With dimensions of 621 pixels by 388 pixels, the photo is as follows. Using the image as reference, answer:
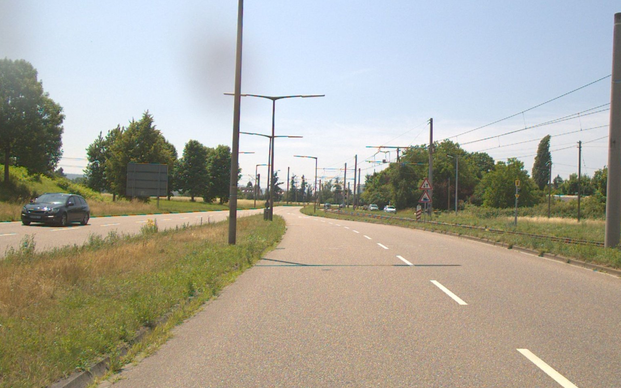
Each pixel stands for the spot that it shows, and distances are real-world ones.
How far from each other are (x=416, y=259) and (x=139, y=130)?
57.3m

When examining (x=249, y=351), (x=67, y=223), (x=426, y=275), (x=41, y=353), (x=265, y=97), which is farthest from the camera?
(x=265, y=97)

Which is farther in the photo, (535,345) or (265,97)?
(265,97)

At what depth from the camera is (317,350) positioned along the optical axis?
22.0 feet

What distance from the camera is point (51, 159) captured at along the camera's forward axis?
56.7 metres

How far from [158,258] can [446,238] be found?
51.0 feet

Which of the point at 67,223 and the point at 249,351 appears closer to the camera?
the point at 249,351

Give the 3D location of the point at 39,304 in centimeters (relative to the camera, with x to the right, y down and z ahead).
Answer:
(-327, 128, 803)

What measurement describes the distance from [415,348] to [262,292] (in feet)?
14.6

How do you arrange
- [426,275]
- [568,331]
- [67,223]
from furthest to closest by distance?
1. [67,223]
2. [426,275]
3. [568,331]

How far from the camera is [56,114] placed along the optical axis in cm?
5694

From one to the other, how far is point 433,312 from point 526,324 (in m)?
1.33

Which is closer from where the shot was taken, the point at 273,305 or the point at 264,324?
the point at 264,324

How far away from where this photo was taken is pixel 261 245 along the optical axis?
2051cm

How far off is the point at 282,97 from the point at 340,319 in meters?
40.1

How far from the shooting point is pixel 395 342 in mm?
7071

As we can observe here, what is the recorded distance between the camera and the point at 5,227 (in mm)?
26894

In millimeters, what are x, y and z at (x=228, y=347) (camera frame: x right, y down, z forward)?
(-852, 1526, 6842)

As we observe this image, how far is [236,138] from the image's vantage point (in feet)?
64.1

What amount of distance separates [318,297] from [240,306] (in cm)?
143

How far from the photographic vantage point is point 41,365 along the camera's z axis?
17.3 feet

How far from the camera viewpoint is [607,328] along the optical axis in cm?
776

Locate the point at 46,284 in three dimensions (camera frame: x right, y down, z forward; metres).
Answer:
(-3.59, 1.17, 9.06)
